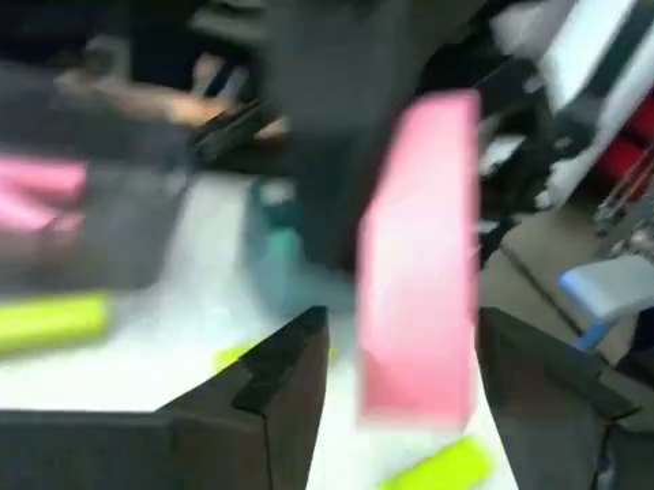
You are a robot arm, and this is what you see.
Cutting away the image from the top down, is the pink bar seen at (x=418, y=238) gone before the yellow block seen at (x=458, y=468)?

Yes

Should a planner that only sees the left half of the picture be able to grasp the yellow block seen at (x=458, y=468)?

No

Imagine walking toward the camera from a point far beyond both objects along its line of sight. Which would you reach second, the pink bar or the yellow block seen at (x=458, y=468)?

The pink bar

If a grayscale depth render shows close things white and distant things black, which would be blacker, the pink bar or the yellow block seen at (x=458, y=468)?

The yellow block

